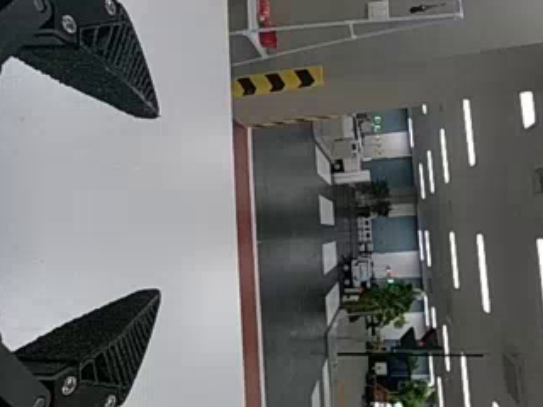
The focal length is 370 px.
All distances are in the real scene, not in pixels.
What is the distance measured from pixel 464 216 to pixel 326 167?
2992mm

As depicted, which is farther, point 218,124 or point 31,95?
point 218,124

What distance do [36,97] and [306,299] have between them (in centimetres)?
496.4

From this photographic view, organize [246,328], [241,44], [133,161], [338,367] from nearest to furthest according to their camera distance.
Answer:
[133,161] < [241,44] < [246,328] < [338,367]

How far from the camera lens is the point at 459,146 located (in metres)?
6.891

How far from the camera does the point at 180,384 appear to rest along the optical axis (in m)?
0.511

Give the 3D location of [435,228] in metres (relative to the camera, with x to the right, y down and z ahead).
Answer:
(4.012, 0.603, 8.697)

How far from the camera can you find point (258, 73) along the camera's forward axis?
2320 mm

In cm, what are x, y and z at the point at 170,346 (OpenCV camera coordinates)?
(-13.2, 18.9, 49.8)

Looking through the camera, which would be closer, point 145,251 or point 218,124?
point 145,251

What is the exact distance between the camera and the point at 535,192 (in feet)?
11.626

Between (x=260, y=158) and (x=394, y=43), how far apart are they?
187.5 cm

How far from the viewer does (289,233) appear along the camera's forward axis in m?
4.545

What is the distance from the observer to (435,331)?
237.02 inches

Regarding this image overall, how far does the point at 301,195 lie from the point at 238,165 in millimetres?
2433

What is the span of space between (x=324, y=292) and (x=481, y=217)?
2920 mm

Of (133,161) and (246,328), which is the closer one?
(133,161)

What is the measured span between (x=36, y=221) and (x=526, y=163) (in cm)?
453.6

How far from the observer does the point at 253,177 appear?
339.8 cm

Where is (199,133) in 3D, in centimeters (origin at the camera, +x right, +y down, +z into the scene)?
(-11.6, -11.5, 61.2)

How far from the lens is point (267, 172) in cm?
386.7

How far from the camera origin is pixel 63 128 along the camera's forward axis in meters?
0.367

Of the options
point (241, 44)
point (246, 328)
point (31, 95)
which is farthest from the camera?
point (246, 328)
